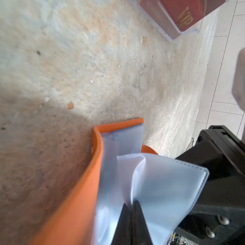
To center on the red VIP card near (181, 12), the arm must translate right.
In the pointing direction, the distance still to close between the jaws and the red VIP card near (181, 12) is 93 mm.
